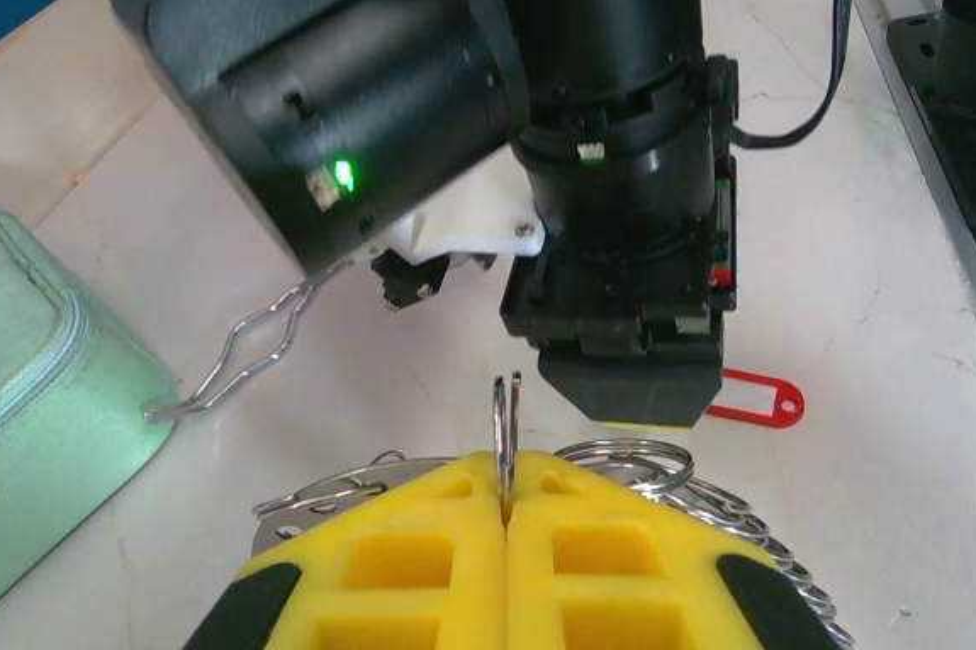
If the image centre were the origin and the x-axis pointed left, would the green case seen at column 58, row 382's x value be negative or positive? Positive
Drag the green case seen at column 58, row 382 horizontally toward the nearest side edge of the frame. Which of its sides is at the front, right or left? Left
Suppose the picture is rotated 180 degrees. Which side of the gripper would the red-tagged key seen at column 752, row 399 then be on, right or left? Left
